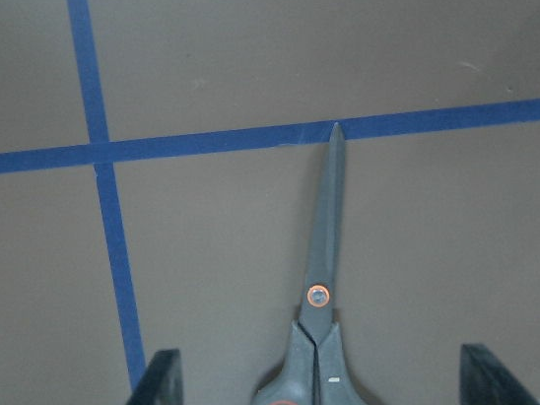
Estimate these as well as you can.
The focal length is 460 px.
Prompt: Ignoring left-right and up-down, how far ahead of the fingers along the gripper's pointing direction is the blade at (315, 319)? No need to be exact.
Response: 6 centimetres

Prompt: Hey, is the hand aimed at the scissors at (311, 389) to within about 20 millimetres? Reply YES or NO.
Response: NO

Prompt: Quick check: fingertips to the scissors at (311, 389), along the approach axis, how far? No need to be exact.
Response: 6 centimetres

